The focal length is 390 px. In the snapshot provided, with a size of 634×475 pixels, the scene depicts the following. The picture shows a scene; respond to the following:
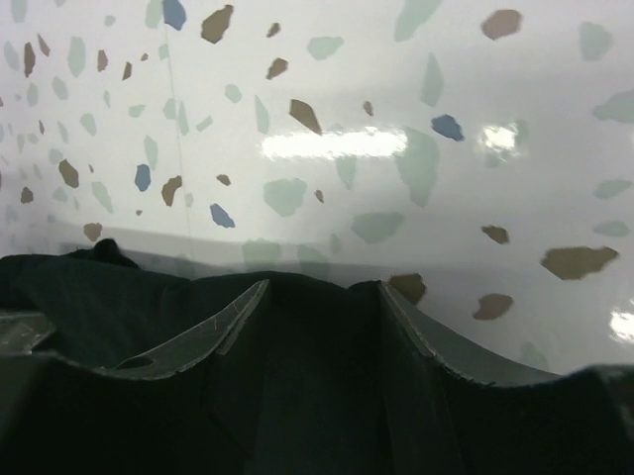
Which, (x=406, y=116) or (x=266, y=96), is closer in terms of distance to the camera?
(x=406, y=116)

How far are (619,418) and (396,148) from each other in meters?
0.114

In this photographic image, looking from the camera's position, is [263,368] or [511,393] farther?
[263,368]

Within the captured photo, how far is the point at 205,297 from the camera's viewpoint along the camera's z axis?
0.178 meters

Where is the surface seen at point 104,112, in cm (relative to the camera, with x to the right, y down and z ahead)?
(-11.9, -7.1, 20.8)

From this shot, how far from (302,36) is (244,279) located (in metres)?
0.101

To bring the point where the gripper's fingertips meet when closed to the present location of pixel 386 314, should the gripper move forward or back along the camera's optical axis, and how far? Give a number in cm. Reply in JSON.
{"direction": "back", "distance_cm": 2.4}

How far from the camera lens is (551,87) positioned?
0.109 metres

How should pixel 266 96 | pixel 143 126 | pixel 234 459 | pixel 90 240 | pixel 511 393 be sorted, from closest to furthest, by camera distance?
pixel 511 393, pixel 234 459, pixel 266 96, pixel 143 126, pixel 90 240

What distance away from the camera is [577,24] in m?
0.103

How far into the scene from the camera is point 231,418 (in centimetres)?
8.8

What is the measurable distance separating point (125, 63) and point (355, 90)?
0.127 m

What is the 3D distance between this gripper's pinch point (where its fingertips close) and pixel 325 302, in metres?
0.005

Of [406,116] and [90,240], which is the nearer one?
[406,116]

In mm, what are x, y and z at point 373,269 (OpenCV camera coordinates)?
(19, 10, 151)

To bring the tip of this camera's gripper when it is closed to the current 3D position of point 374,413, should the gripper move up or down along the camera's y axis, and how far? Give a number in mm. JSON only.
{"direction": "down", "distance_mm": 48}

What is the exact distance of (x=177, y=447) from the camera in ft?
0.204

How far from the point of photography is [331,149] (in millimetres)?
148

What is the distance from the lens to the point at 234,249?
0.607ft

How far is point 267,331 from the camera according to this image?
13.8 centimetres

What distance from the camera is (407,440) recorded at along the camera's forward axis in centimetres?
9.3

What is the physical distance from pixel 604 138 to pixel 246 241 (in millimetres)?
138

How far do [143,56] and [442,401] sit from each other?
0.648ft

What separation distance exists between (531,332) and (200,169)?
0.153 m

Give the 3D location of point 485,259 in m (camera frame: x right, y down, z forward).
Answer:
(0.054, 0.005, 0.130)

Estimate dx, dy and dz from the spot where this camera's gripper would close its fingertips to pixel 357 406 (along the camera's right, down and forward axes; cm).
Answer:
(1.4, 4.6, 0.3)

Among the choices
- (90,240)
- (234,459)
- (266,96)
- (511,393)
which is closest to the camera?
(511,393)
